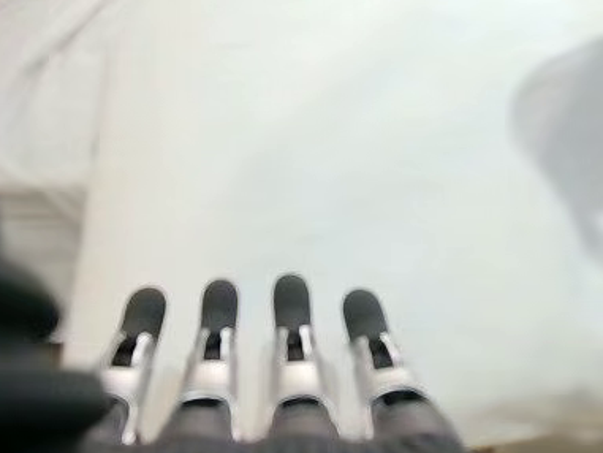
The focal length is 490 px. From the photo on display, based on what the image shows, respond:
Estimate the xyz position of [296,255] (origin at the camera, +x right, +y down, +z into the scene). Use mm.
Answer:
(-3, 16, 285)

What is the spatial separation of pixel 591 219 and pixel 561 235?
18 mm

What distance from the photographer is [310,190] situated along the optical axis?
0.304 meters

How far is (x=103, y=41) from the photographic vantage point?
2.003ft

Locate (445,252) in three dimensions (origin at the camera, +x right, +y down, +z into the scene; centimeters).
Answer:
(7.6, 1.4, 27.5)

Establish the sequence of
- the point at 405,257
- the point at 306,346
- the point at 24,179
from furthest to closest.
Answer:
the point at 24,179
the point at 405,257
the point at 306,346

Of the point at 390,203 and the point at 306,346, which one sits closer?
the point at 306,346

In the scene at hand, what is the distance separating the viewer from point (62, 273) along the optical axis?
462mm

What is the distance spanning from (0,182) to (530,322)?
435mm

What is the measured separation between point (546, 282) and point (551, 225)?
3.2cm

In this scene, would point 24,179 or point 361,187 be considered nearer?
point 361,187

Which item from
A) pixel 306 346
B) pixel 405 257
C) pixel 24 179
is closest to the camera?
pixel 306 346

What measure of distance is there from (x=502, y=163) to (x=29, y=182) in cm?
38.4

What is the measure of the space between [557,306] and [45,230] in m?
0.411

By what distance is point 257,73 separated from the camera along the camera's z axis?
0.356 meters

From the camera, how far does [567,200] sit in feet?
0.919

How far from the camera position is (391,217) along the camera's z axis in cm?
28.9

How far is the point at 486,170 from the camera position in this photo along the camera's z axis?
0.295 m

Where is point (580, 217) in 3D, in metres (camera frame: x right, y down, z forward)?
(0.142, -0.004, 0.276)

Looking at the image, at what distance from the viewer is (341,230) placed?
28.9 centimetres

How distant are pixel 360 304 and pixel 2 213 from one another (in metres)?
0.423

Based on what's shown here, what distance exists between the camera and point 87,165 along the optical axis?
0.436 metres
